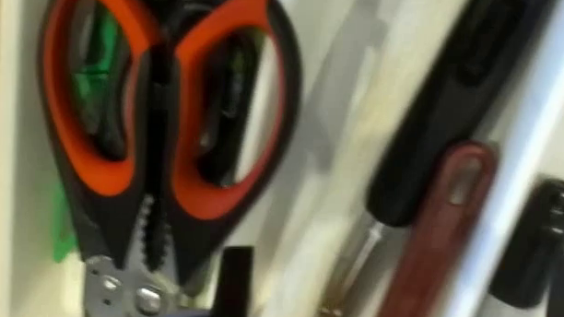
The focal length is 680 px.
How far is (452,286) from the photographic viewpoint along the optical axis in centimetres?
24.6

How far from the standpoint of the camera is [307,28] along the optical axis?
0.24 meters

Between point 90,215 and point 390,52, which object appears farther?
point 90,215

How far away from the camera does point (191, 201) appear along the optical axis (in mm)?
234

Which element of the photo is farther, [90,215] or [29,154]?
[29,154]

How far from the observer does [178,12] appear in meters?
0.24

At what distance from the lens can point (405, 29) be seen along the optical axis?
0.724 feet

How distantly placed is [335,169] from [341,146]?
0.039ft

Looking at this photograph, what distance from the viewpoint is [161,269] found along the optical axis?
0.25 metres

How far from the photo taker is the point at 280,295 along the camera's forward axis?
0.27 meters

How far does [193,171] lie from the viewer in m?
0.23

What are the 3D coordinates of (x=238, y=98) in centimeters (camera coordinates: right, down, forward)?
(-1.5, -2.1, 23.4)

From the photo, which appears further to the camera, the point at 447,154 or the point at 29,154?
the point at 29,154

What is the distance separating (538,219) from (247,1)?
5.10 inches

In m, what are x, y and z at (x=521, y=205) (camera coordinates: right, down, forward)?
(0.081, 0.016, 0.229)

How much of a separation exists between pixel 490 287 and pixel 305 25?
0.401 feet

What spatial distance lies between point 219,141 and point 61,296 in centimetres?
13.0

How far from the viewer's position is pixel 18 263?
299 millimetres

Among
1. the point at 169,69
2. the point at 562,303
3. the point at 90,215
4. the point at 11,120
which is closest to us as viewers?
the point at 562,303

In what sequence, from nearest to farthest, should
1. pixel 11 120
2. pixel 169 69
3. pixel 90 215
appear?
pixel 169 69
pixel 90 215
pixel 11 120

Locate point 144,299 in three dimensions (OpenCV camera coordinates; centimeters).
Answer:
(-5.3, 5.5, 25.7)

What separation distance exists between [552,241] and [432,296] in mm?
47

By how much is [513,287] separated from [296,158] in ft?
0.32
